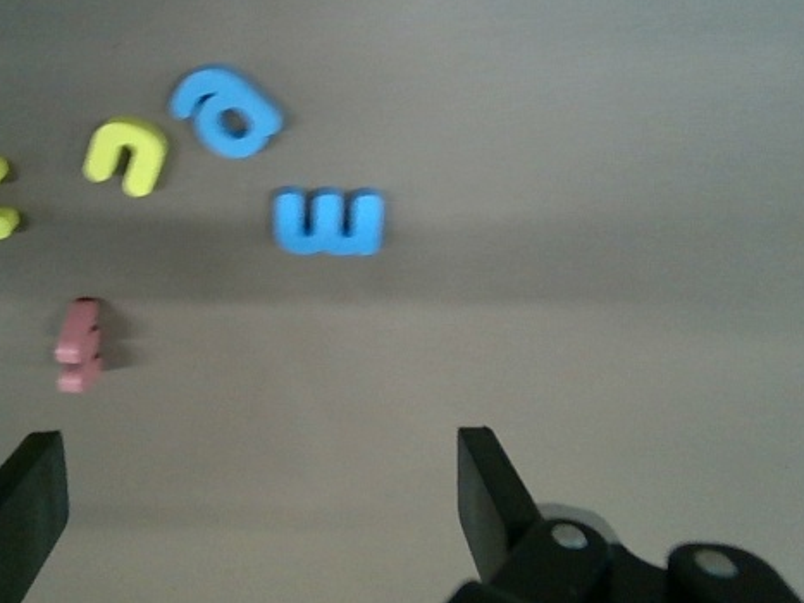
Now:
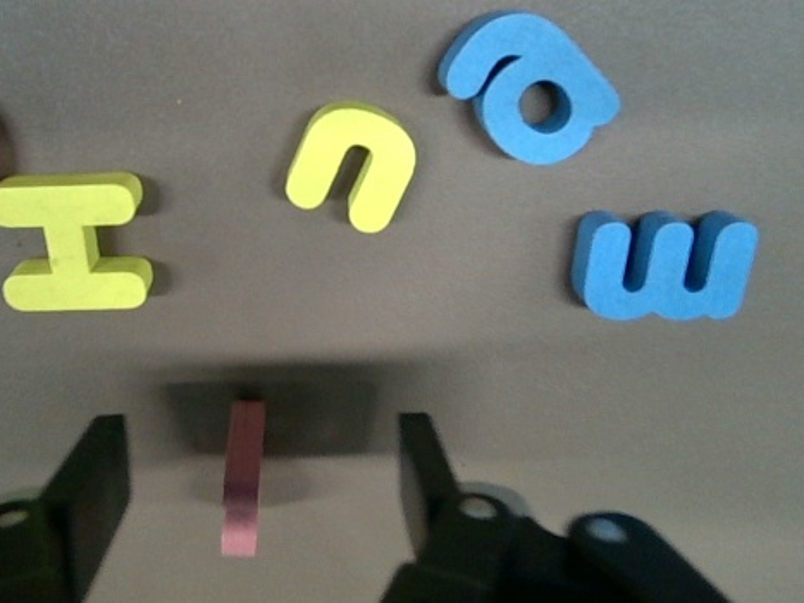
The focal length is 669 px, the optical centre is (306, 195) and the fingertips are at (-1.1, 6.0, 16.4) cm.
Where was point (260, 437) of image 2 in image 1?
[90, 321]
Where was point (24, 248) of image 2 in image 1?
out of view
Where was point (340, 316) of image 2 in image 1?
[131, 246]
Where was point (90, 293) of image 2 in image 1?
out of view
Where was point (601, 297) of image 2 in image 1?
[288, 240]
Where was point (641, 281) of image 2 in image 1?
[313, 231]
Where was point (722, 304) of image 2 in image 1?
[366, 245]
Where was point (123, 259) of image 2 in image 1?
out of view
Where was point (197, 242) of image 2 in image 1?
[40, 199]
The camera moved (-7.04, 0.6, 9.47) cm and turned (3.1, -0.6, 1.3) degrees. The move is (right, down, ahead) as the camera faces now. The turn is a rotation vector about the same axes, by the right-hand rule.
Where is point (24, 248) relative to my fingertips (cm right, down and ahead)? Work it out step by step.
Match in image 1: out of view, so can't triangulate
Estimated depth ≈ 15.1 cm
Right of the camera = (x − centre x) × depth ÷ focal length = (24 − 306) × 15.1 ÷ 669 = -6.4 cm
Down from the camera = (y − centre y) × depth ÷ focal length = (248 − 195) × 15.1 ÷ 669 = 1.2 cm
From the fingertips = (right, down, depth) − fingertips = (-6.4, 1.2, 15.1) − (-1.1, 6.0, 16.4) = (-5.3, -4.8, -1.3) cm
If I closed now, would that point be between the fingertips? no
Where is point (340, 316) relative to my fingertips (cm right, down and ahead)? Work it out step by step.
Match in image 1: (131, 246)
Lens distortion: small
Corrected for the turn = (131, 246) rotated by (-3.1, 0.6, -1.3) degrees = (139, 286)
Parallax in x = 139 − 340 = -201 px
Pixels from centre = 139 − 306 = -167 px
Depth = (focal length × move right − pixels from centre × move ahead) ÷ parallax = (669 × (-7.04) − (-167) × 9.47) ÷ (-201) = (-4709.76 − (-1581.49)) ÷ (-201) = -3128.27 ÷ (-201) = 15.6 cm
Right of the camera = (x − centre x) × depth ÷ focal length = (340 − 306) × 15.6 ÷ 669 = 0.8 cm
Down from the camera = (y − centre y) × depth ÷ focal length = (316 − 195) × 15.6 ÷ 669 = 2.8 cm
From the fingertips = (right, down, depth) − fingertips = (0.8, 2.8, 15.6) − (-1.1, 6.0, 16.4) = (1.9, -3.2, -0.8) cm
If I closed now, would that point be between the fingertips? no
